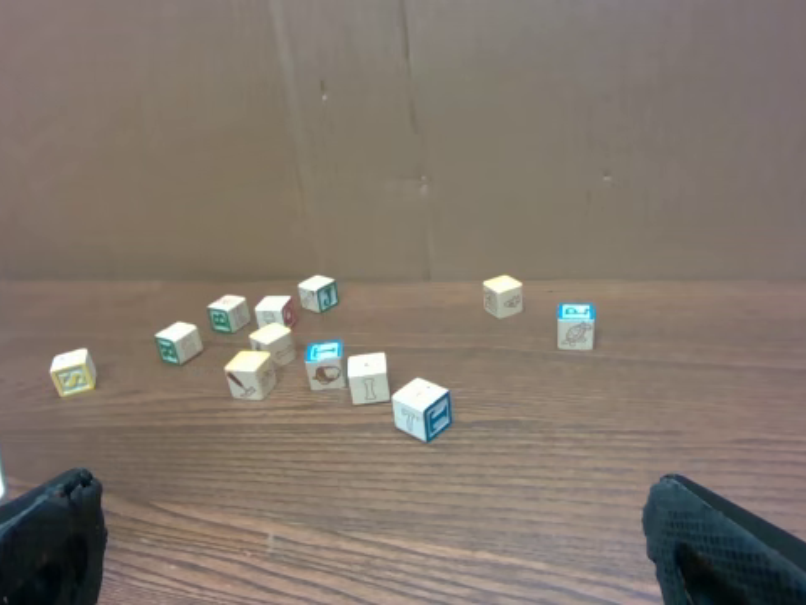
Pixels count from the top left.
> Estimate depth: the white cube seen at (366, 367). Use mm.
437
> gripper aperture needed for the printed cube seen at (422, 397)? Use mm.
45
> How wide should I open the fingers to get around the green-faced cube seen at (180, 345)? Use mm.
42
